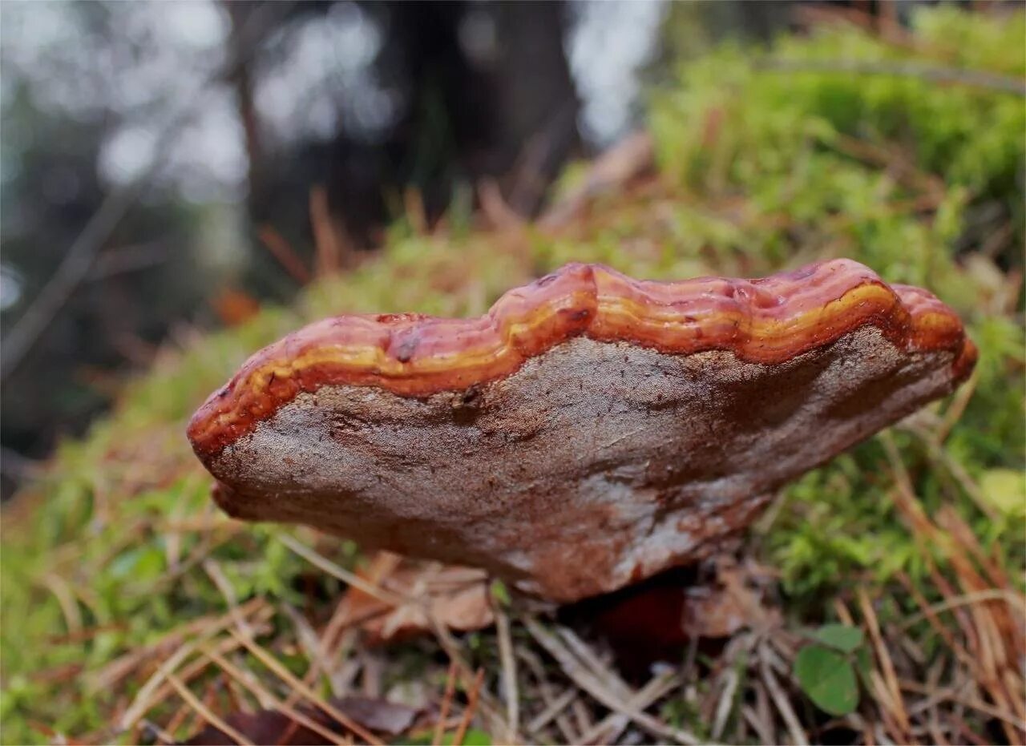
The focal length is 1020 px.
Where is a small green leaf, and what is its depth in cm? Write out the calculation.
Position in the image: (827, 679)
Opposite edges: (802, 647), (853, 711)
Size in pixels = √((853 − 802)² + (711 − 647)²) = 82 px
Physical size ≈ 1.2 cm
Distance = focal length × physical size / size in pixels = 1020 × 1.2 / 82 = 14.9 cm
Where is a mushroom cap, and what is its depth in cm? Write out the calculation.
Position in the image: (577, 413)
Opposite edges: (208, 463), (971, 358)
Size in pixels = √((971 − 208)² + (463 − 358)²) = 770 px
Physical size ≈ 9.3 cm
Distance = focal length × physical size / size in pixels = 1020 × 9.3 / 770 = 12.3 cm
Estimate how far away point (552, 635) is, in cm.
17.6
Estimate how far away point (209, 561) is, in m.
0.213
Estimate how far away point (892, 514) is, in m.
0.193
